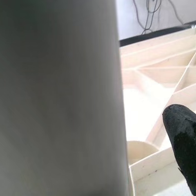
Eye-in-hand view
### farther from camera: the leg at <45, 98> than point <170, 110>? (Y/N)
N.

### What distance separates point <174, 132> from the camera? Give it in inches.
3.2

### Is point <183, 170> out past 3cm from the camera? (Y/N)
Y.

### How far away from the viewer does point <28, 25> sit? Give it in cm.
3.7

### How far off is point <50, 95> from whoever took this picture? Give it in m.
0.045

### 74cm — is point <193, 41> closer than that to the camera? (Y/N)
Y.

